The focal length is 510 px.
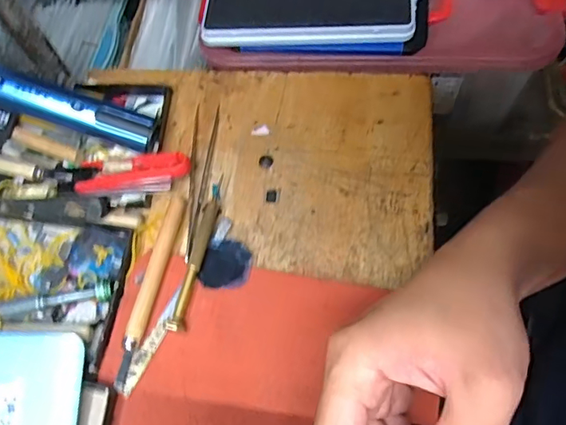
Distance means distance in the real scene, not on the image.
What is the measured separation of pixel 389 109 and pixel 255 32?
0.446 feet

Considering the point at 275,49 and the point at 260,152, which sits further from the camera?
the point at 275,49

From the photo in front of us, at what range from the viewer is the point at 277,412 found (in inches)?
11.76

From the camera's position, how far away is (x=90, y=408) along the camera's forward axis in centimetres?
30.0

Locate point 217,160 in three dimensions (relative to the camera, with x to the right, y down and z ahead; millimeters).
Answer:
(-49, -38, 379)

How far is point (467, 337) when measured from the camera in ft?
0.720

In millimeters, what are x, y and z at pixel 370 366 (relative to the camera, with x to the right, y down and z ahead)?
(37, 66, 222)

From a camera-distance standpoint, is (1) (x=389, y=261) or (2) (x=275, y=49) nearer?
(1) (x=389, y=261)

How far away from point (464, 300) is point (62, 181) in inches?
11.04

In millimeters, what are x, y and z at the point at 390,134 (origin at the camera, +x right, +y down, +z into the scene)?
(78, -57, 378)

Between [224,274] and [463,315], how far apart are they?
159mm

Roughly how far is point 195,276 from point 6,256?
14.3 cm

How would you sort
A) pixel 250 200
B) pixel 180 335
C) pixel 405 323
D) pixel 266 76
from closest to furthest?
pixel 405 323, pixel 180 335, pixel 250 200, pixel 266 76

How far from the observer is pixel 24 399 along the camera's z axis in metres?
0.292

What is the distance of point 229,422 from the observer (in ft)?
0.980

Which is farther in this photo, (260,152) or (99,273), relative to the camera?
(260,152)

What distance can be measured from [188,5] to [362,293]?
36.5 cm

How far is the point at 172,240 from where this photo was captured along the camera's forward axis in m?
0.349

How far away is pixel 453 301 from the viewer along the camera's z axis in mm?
234

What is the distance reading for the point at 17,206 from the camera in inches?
13.84

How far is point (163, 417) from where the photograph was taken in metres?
0.302

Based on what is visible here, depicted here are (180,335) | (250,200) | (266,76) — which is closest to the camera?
(180,335)

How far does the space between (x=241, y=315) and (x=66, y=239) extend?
5.55 inches
